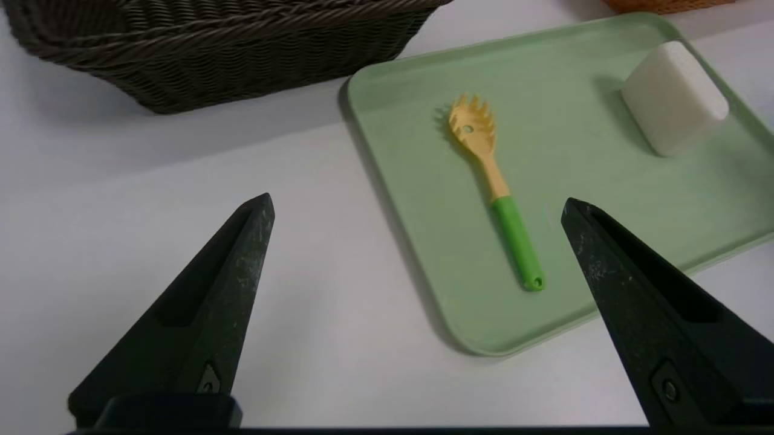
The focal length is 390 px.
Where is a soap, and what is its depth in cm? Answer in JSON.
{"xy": [673, 97], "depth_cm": 33.2}
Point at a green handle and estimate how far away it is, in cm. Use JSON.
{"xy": [504, 204], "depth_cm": 30.3}
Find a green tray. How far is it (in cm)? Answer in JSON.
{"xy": [692, 200], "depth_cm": 34.2}
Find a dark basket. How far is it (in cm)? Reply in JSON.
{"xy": [191, 53], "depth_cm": 25.0}
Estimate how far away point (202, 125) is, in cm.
32.3
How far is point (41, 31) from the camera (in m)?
0.22
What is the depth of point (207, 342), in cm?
7.6
